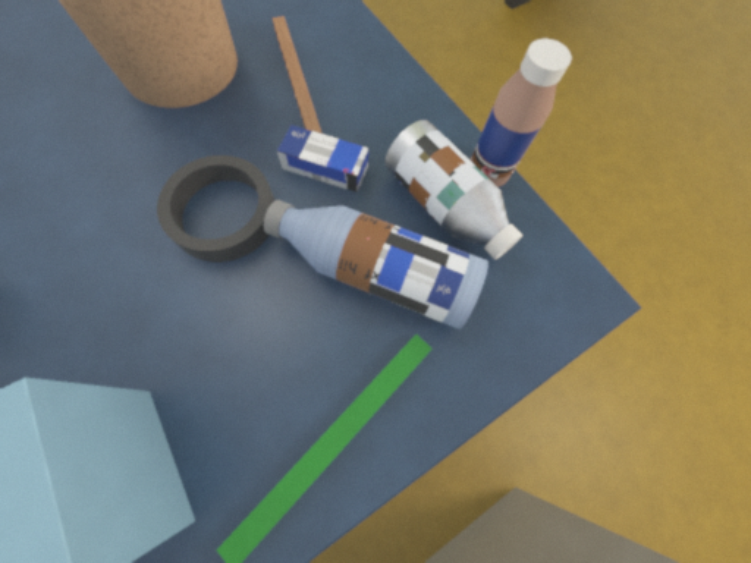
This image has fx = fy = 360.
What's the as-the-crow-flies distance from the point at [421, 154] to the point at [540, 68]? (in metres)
0.103

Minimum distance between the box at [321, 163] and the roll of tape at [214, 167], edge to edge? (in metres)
0.024

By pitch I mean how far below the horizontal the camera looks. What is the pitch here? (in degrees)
70

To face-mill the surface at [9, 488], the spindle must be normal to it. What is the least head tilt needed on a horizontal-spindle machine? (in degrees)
90

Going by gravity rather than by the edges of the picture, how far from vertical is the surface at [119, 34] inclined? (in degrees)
2

